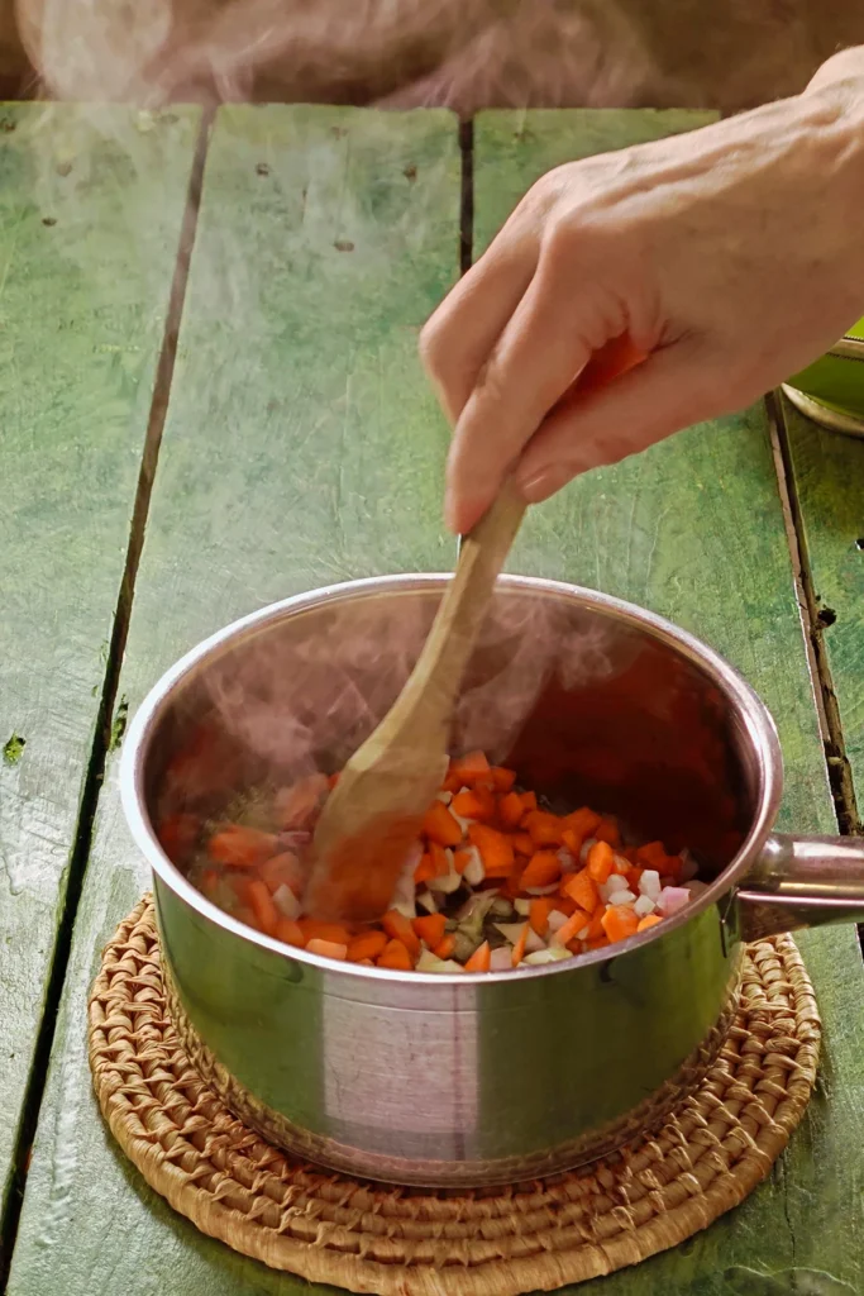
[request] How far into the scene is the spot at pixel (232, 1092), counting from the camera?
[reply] 0.575 m.
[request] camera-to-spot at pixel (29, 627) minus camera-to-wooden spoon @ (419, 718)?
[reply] 0.140 m.
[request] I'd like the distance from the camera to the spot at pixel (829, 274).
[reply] 0.543 m.
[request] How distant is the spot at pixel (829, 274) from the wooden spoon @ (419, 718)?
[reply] 0.167 m.
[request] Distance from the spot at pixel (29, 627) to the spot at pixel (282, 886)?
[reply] 0.166 m.
